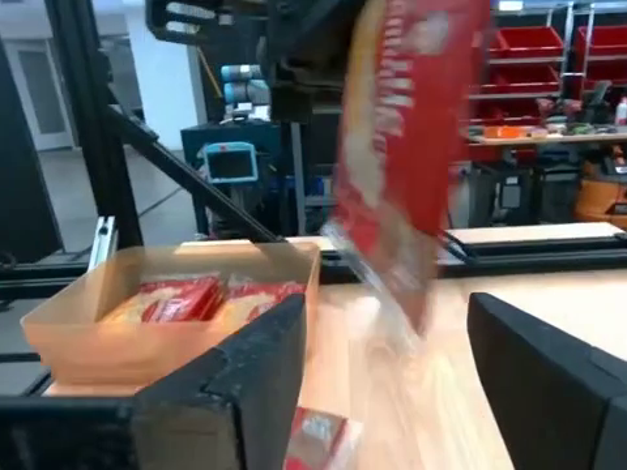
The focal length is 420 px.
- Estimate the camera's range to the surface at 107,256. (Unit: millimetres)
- The depth is 510 mm.
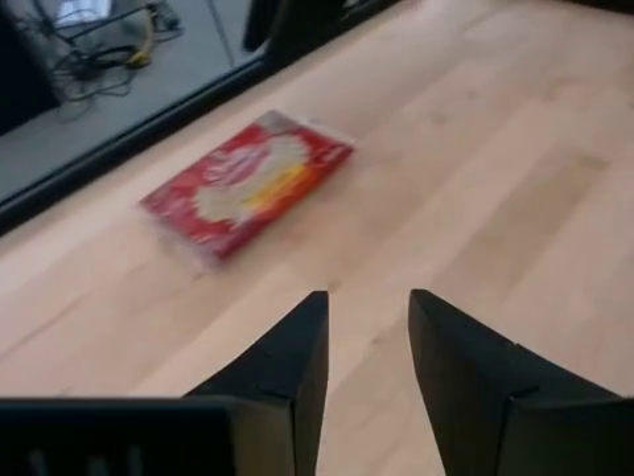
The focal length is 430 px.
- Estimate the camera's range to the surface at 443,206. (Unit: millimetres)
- The depth is 334 mm.
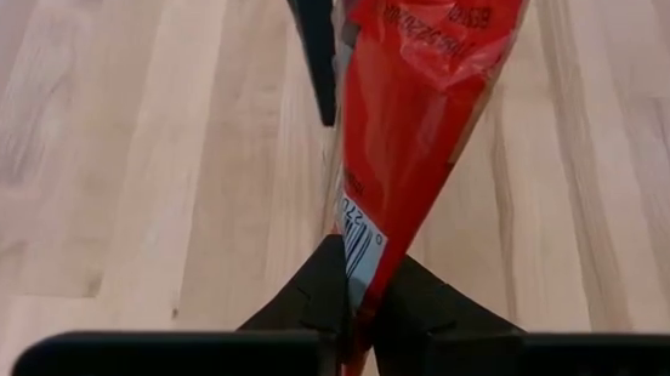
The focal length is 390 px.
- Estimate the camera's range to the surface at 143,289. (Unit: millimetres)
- The depth is 216 mm.
